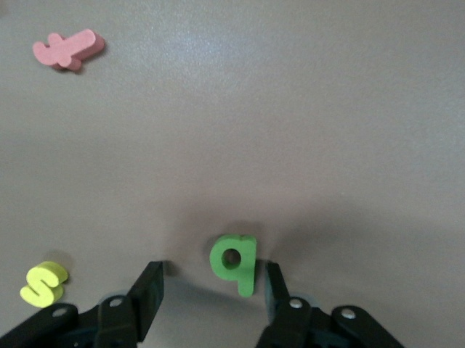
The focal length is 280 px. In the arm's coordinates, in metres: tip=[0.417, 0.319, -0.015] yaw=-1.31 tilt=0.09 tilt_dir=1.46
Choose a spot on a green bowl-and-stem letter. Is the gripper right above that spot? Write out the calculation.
Green bowl-and-stem letter: pixel (235, 262)
Going straight down, the gripper lands at: (215, 277)
Error right in the picture ≈ 0.011 m
Error up in the picture ≈ 0.011 m
Picture right, in the arm's axes = (cos(yaw), sin(yaw)) = (cos(-1.31), sin(-1.31)) = (0.258, -0.966)
Picture up, in the arm's axes = (-sin(yaw), cos(yaw)) = (0.966, 0.258)
Move = error right × picture right + error up × picture up = 0.011 × (0.258, -0.966) + 0.011 × (0.966, 0.258) = (0.013, -0.008) m
Goal = tip + move = (0.417, 0.319) + (0.013, -0.008) = (0.430, 0.311) m
Distance to move = √(0.013² + (-0.008)²) = 0.015 m
Lined up (within 0.02 m)? 0.015 < 0.02, so yes
